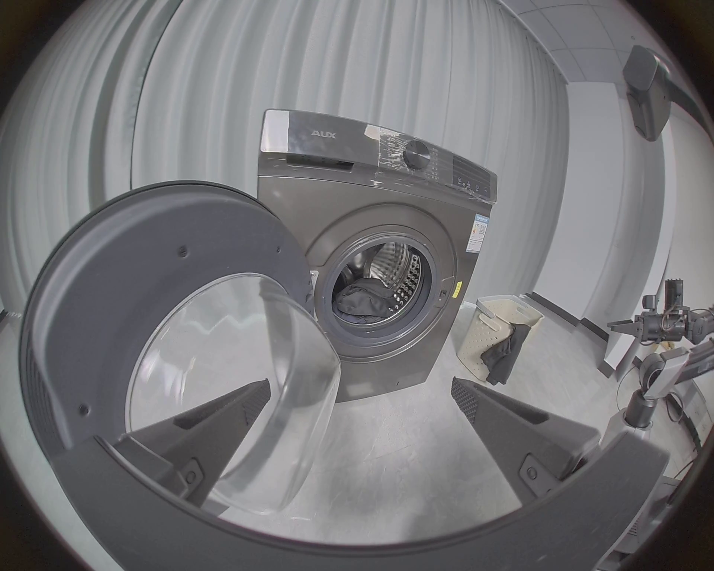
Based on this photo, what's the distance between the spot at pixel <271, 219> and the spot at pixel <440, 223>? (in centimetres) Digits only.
38.7
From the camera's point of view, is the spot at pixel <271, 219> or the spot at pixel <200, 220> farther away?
spot at pixel <271, 219>
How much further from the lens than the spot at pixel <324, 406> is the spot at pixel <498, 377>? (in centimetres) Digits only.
38.5
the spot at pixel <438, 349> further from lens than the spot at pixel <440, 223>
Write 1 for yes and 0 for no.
1
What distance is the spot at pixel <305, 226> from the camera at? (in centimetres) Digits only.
35.5
